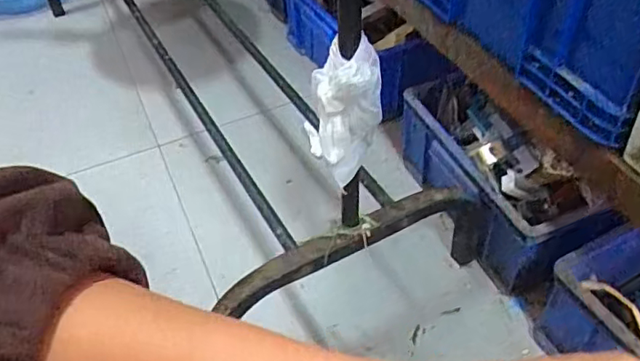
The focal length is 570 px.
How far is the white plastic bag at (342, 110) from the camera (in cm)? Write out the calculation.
Endpoints: (363, 32), (338, 186)
Actual size ≈ 13.1 cm
Size in the image = √((363 - 338)² + (186 - 32)²) = 156 px
Distance = focal length · actual size / size in the image = 570 · 13.1 / 156 = 47.9 cm
